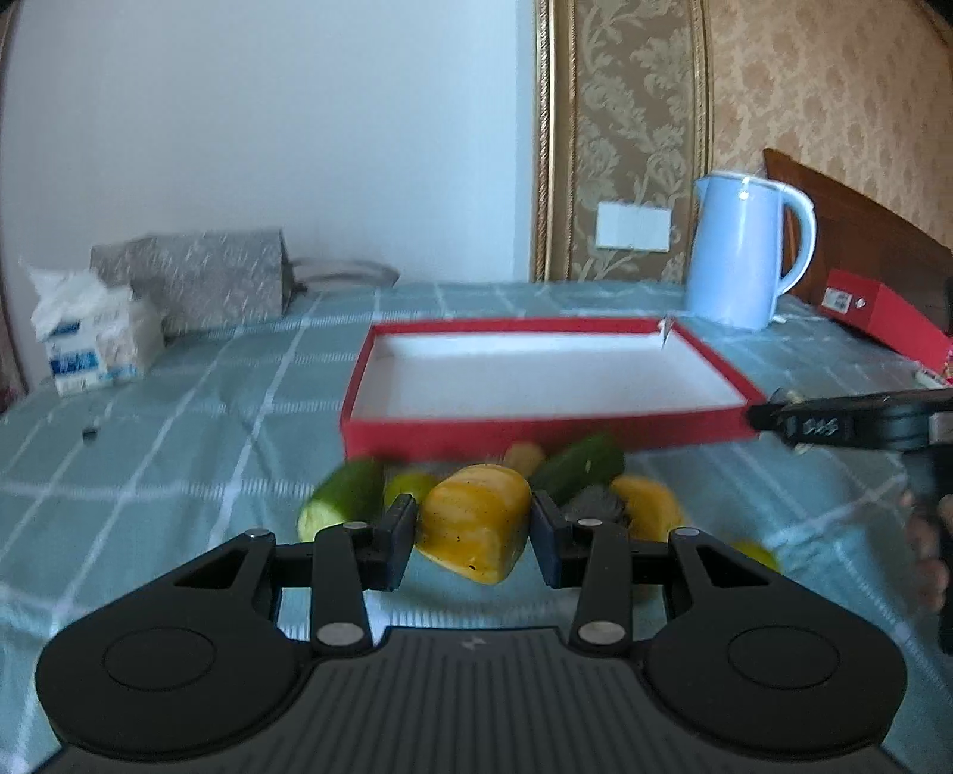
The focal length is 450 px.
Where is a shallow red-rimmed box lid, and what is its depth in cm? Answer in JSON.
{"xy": [438, 388], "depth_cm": 37.5}
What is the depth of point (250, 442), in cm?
29.6
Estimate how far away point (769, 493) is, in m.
0.251
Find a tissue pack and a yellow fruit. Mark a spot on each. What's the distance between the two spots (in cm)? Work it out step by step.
Tissue pack: at (104, 348), depth ≈ 35.6 cm
Yellow fruit: at (475, 517), depth ≈ 12.9 cm
Gap across the image ≈ 40.5 cm
Depth gap = 35.6 - 12.9 = 22.7 cm
Total distance = √(gap across the image² + depth gap²) = √(40.5² + 22.7²) = 46.4 cm
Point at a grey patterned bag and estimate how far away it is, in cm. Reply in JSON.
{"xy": [203, 280], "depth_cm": 48.5}
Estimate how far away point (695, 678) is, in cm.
4.6
